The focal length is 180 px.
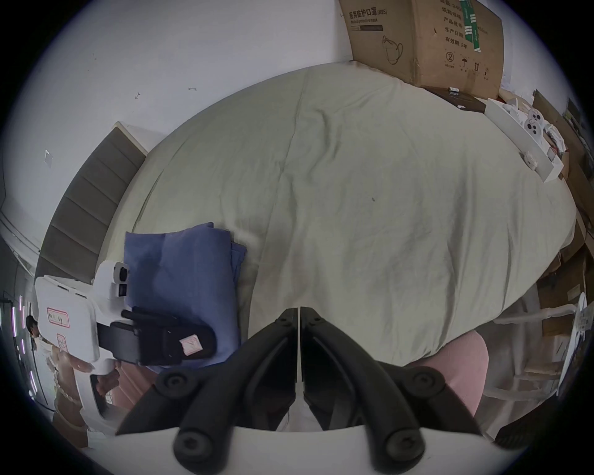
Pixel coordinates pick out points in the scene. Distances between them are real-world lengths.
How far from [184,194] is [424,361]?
1.627ft

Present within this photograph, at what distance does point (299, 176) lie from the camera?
9.91 inches

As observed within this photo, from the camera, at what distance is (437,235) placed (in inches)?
6.28

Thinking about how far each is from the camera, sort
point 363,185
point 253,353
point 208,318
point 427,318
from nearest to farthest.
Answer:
point 253,353 → point 427,318 → point 208,318 → point 363,185

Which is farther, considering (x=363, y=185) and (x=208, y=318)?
(x=363, y=185)

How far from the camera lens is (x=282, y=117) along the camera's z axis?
0.368m

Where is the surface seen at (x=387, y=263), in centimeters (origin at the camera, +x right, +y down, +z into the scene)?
(9.5, 2.7, 16.7)

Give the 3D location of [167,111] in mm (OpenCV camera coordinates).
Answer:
(-816, -797, 706)

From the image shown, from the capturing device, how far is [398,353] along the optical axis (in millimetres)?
126

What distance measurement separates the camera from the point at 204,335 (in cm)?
15.2

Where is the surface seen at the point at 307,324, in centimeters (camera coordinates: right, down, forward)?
(0.5, 4.5, 8.4)

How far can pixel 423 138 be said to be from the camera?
0.224 metres

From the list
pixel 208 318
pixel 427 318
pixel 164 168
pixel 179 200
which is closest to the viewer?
pixel 427 318

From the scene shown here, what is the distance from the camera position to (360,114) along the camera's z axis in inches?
11.50

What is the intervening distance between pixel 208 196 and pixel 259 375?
32.3cm

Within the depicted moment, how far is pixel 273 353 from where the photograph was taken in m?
0.062

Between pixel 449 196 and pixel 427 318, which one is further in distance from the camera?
pixel 449 196

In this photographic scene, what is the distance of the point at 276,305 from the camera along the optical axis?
0.588 feet

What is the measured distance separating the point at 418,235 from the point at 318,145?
0.696ft

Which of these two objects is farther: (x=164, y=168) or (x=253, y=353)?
(x=164, y=168)

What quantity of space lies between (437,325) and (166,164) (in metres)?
0.816

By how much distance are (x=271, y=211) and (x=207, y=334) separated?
17.4cm

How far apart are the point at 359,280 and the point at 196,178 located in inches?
15.55
